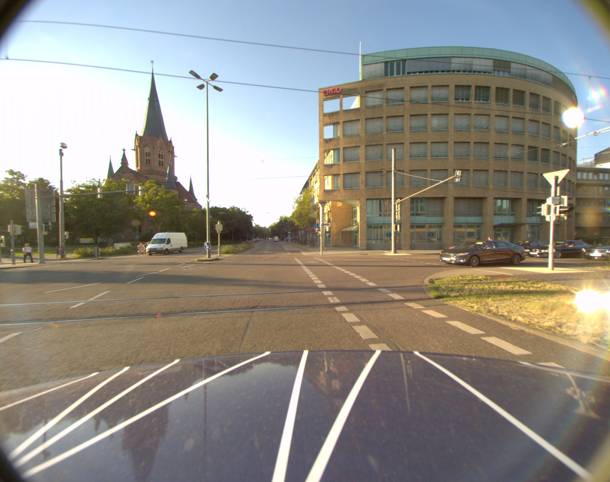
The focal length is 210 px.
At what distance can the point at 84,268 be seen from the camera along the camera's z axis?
45.6 ft

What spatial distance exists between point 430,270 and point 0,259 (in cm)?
3841

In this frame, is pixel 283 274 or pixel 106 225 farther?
pixel 106 225

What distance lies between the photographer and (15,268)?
14391mm

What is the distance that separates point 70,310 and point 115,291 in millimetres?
1929

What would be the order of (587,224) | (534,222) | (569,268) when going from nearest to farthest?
(569,268)
(534,222)
(587,224)

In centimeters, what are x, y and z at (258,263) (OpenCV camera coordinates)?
(-343, 144, 1541)

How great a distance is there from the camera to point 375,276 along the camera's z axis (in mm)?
8715

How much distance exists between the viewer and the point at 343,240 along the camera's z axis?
40.0m

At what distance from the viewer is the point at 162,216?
39.5 m

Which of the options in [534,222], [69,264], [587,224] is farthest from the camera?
[587,224]

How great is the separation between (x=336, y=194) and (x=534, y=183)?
90.1 ft

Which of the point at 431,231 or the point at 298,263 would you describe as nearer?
the point at 298,263

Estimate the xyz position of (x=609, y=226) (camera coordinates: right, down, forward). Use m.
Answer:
(69.25, -3.78, 48.89)

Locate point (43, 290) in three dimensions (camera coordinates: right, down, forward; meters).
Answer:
(-9.23, 1.63, 7.53)

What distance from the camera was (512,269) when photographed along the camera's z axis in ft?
34.5

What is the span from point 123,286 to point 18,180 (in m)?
96.1

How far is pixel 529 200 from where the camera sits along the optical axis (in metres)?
30.0

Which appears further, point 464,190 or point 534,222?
point 534,222

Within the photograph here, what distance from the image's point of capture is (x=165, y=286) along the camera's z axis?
313 inches

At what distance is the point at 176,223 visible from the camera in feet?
157

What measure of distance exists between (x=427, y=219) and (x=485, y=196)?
25.9ft

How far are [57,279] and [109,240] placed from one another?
48.1 metres
